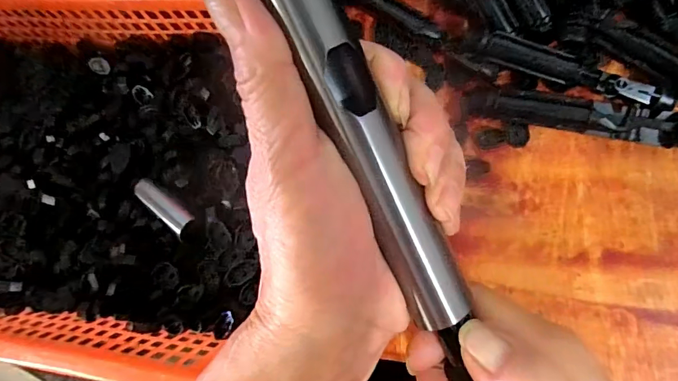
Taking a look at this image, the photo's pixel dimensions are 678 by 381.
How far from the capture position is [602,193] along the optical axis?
0.956 feet

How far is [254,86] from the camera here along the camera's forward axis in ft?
0.452

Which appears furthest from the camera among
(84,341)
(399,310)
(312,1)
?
(84,341)

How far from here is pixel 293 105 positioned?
5.42 inches

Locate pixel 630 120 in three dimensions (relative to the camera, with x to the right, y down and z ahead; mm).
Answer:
(197, -47, 275)

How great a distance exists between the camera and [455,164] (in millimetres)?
161

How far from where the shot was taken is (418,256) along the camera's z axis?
161 mm

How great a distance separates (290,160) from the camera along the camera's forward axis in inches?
5.40

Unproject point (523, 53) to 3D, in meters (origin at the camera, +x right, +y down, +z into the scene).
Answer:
(0.130, -0.096, 0.292)

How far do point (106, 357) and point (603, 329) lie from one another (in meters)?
0.316

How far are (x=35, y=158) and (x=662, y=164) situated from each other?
0.466 m

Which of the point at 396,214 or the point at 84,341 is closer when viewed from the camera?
the point at 396,214

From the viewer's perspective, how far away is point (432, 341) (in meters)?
0.183

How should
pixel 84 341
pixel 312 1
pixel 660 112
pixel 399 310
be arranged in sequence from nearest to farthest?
pixel 312 1
pixel 399 310
pixel 660 112
pixel 84 341

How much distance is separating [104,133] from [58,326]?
143 mm

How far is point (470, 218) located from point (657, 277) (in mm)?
129

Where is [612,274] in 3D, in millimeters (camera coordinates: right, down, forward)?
(188, 57, 283)

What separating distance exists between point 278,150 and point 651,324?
28.3 centimetres

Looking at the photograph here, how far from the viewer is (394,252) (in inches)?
6.33

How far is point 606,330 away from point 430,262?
0.653ft

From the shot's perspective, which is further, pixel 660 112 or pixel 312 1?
pixel 660 112

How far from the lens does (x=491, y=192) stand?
12.31 inches
